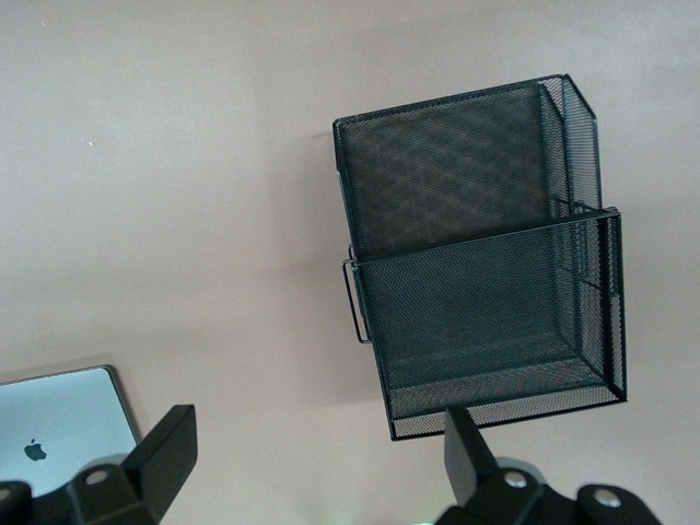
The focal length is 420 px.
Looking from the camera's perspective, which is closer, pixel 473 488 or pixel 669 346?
pixel 473 488

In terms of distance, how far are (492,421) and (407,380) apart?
0.498 ft

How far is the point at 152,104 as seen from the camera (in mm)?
504

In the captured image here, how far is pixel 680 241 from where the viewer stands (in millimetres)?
539

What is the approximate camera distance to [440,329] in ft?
1.873

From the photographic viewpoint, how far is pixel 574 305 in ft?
1.685

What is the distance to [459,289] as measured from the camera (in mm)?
556

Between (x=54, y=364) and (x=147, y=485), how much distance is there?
2.005 feet

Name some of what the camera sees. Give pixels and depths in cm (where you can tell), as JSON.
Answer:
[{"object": "black mesh basket", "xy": [481, 264]}, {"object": "closed grey laptop", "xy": [60, 432], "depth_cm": 61.3}]

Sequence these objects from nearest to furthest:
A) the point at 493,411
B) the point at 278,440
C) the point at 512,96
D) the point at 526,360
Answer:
the point at 493,411
the point at 512,96
the point at 526,360
the point at 278,440

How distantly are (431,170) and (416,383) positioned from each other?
0.283 m

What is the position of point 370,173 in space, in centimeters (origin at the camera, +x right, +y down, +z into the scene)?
(2.1, -11.2, 52.2)

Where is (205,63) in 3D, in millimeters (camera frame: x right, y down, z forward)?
(-173, -235, 493)

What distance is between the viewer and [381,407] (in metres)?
0.607

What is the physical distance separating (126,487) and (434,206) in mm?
474

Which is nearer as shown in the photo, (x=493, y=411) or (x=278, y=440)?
(x=493, y=411)

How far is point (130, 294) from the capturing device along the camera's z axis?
567 millimetres

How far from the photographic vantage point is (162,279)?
56.1 centimetres
